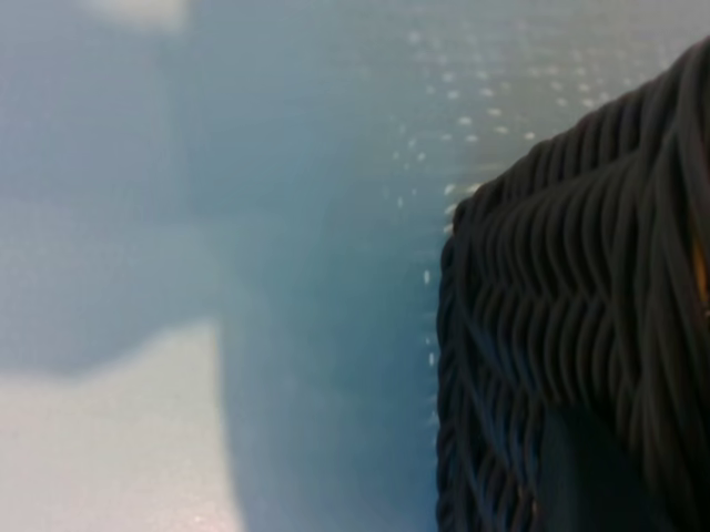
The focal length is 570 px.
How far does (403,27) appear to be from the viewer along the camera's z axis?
4.43 inches

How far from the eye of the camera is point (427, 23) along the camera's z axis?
0.114 meters

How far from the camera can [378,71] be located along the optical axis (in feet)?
0.368

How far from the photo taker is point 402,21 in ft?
0.368

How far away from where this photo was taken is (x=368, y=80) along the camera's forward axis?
0.366 feet
